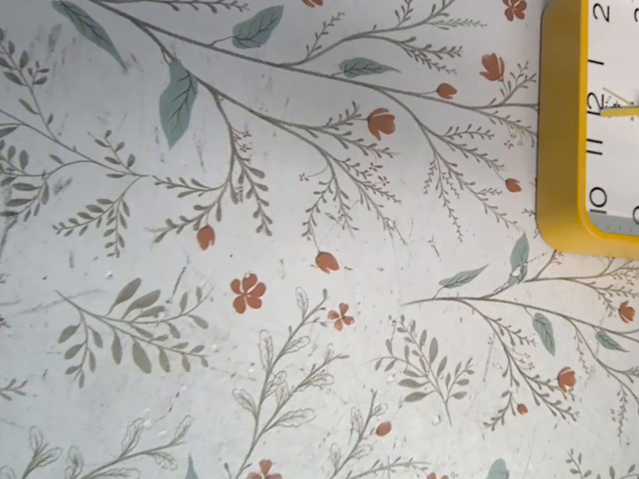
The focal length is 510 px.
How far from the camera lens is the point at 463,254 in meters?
0.26

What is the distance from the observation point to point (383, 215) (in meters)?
0.26

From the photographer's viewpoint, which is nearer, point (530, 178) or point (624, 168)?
point (624, 168)

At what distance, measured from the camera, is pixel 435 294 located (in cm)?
25.7

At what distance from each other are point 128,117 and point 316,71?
3.52 inches

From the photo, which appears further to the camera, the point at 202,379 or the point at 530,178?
the point at 530,178

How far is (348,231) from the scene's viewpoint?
25.8 centimetres

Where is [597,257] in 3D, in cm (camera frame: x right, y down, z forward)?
(15.9, 1.0, 26.5)

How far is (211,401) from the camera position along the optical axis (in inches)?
9.69

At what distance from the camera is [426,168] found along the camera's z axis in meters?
0.27

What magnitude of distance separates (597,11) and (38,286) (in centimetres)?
30.0

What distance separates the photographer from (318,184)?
0.26m

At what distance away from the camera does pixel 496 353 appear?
10.07 inches

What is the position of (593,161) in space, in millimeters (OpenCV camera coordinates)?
(143, -38, 242)

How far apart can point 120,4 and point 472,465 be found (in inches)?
10.66

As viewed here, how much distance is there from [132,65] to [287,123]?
0.07 m

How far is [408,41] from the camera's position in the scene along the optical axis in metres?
0.27

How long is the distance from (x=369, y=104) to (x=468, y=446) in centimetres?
17.4

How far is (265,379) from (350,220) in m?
0.08

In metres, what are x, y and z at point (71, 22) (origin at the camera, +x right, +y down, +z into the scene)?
(-0.109, -0.093, 0.261)
